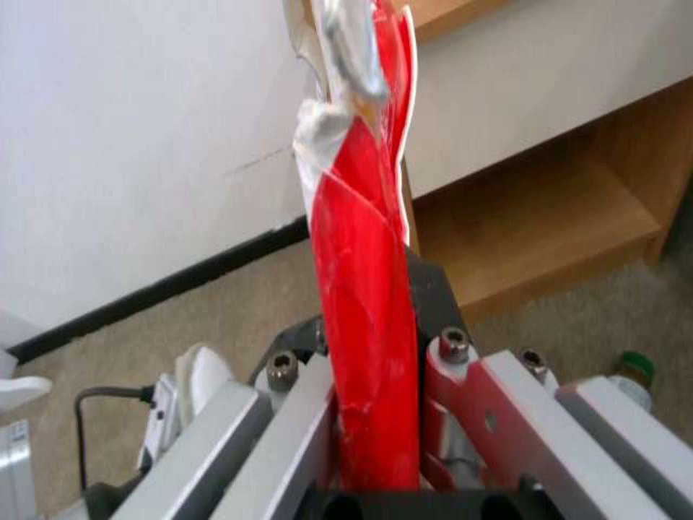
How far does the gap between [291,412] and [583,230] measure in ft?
2.190

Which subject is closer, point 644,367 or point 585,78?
point 585,78

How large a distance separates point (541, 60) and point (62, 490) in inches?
40.67

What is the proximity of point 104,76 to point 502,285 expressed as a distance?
0.749 metres

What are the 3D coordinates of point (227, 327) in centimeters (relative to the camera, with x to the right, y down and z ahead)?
(-28.4, 11.9, 82.8)

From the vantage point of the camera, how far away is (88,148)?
68.5cm

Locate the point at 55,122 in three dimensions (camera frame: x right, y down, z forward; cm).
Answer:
(-54.3, -19.4, 64.7)

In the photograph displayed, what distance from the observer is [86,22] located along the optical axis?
56.5 centimetres

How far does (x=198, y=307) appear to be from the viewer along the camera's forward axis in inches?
35.01

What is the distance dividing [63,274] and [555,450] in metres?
1.079

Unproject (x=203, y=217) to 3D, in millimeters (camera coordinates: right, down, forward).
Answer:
(-337, -76, 823)

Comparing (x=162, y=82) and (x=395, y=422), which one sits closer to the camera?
(x=395, y=422)

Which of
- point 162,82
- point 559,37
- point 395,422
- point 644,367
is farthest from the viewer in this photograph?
point 162,82

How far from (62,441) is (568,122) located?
1.093m

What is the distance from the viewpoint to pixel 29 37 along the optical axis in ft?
1.861

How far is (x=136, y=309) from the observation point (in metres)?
0.947

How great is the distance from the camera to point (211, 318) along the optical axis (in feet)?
2.806

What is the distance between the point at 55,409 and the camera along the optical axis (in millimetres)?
862

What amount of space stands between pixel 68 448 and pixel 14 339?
0.362 m

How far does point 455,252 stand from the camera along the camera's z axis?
25.71 inches

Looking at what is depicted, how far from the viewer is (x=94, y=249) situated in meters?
0.827

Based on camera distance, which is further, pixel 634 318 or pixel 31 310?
pixel 31 310

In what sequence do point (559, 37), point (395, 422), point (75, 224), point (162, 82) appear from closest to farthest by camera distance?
point (395, 422) → point (559, 37) → point (162, 82) → point (75, 224)
